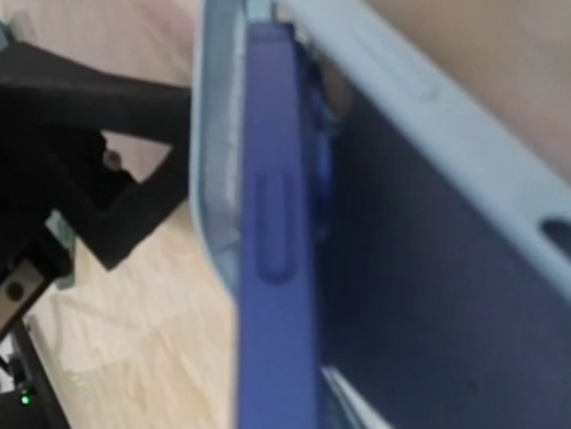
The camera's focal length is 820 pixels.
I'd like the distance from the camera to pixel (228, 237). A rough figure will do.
181 mm
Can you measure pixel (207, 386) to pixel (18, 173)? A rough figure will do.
81 mm
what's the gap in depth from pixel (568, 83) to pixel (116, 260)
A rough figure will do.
134 mm
